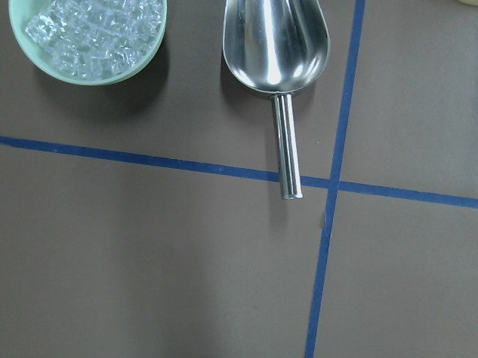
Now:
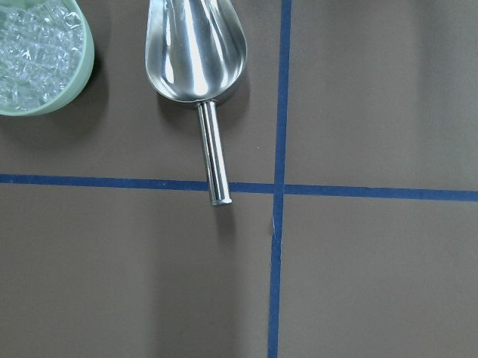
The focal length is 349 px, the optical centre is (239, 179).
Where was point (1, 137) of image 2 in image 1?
[45, 102]
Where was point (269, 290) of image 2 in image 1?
[315, 280]
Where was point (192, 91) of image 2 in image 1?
[265, 80]
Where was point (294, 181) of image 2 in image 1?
[349, 178]
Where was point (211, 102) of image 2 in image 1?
[288, 95]
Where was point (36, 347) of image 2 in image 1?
[74, 321]
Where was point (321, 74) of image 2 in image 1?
[386, 76]
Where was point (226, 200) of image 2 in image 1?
[298, 195]
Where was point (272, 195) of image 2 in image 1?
[326, 190]
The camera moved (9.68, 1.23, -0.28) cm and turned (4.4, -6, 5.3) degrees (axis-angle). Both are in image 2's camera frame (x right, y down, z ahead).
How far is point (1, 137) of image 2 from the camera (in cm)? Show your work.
Match in image 1: (45, 102)
Lens distortion: small
Corrected for the turn = (45, 102) rotated by (-4.4, 6, -5.3) degrees = (88, 148)
Shift in x = 88 - 1 = 87 px
Pixels from centre = 88 - 239 = -151 px
Depth = (focal length * move right - pixels from centre * move ahead) / shift = (349 * 9.68 - (-151) * (-0.28)) / 87 = (3378.32 - 42.28) / 87 = 3336.04 / 87 = 38.3 cm
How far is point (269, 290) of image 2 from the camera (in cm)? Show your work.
Match in image 1: (315, 280)
Lens distortion: small
Corrected for the turn = (315, 280) rotated by (-4.4, 6, -5.3) degrees = (368, 304)
Shift in x = 368 - 269 = 99 px
Pixels from centre = 368 - 239 = 129 px
Depth = (focal length * move right - pixels from centre * move ahead) / shift = (349 * 9.68 - 129 * (-0.28)) / 99 = (3378.32 - (-36.12)) / 99 = 3414.44 / 99 = 34.5 cm
